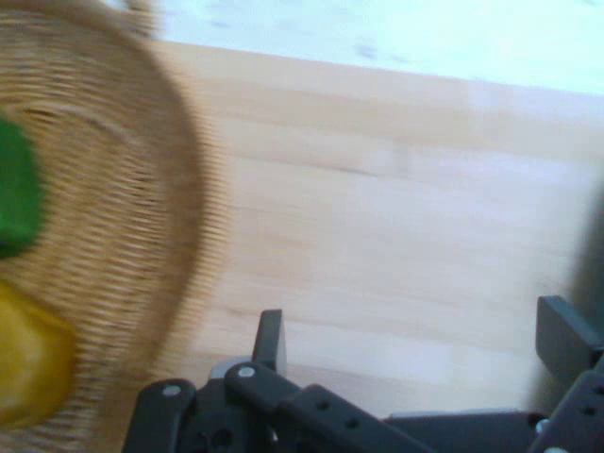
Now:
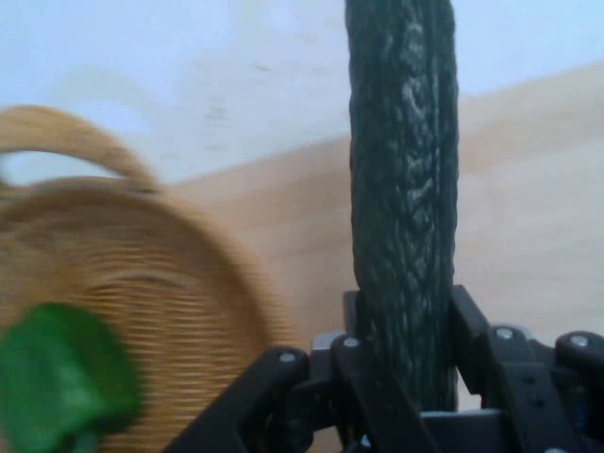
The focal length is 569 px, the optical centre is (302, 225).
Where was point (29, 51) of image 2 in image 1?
out of view
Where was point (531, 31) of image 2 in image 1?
[536, 34]
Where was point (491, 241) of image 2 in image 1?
[425, 213]
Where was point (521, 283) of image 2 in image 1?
[436, 260]
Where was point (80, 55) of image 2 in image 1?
out of view
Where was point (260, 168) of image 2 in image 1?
[234, 60]
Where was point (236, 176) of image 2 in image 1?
[207, 58]
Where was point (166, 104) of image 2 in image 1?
out of view
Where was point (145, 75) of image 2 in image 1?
out of view
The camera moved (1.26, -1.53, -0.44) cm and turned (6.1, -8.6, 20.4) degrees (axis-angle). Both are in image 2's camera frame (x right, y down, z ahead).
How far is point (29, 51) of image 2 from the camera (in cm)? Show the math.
Match in image 1: out of view, so can't triangulate
Depth by eye ≈ 41.6 cm
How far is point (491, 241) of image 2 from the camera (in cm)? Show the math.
Match in image 1: (425, 213)
Lens distortion: small
Without the rotation = (425, 213) rotated by (-6.1, 8.6, -20.4) degrees = (514, 214)
Disparity in y = 214 − 241 = -27 px
Pixels from centre = 214 − 225 = -11 px
Depth = (focal length × move down − pixels from centre × move ahead) ÷ disparity = (569 × (-1.53) − (-11) × (-0.44)) ÷ (-27) = (-870.57 − 4.84) ÷ (-27) = -875.41 ÷ (-27) = 32.4 cm
